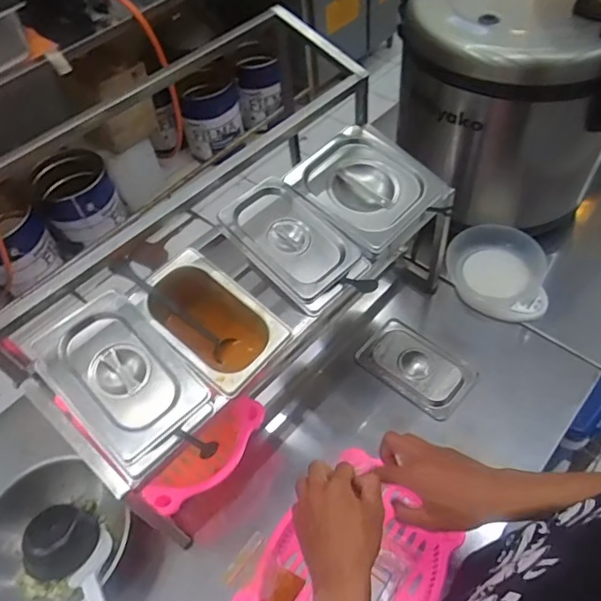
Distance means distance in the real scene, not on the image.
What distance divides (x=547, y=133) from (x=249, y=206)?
50.3 centimetres

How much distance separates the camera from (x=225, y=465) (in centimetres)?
70.0

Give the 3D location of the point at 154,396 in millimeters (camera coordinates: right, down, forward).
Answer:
(-157, 104, 571)

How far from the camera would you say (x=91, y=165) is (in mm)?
2099

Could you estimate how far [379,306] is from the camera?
3.028ft

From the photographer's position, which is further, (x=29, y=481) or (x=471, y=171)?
(x=471, y=171)

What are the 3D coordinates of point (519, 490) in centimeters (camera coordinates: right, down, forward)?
(21.3, 18.5, 50.4)

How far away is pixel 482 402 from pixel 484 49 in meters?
0.511

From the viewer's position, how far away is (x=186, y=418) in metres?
0.567

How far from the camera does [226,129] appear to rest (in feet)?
8.022

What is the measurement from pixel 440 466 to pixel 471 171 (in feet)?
1.905

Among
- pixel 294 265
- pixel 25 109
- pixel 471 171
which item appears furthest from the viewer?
pixel 25 109

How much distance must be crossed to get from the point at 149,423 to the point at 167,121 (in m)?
2.215

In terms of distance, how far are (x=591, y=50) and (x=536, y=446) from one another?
1.821ft

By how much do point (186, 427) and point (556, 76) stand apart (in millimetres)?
658

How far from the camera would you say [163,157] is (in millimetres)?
2480

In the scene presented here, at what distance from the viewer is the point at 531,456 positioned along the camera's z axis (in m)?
0.760

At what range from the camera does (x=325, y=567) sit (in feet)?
1.578

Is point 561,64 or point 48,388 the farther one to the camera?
point 561,64

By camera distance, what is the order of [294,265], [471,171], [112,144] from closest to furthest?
1. [294,265]
2. [471,171]
3. [112,144]

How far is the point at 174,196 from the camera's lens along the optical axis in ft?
6.959

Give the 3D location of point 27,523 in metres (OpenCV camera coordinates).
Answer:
(-0.345, 0.283, 0.676)
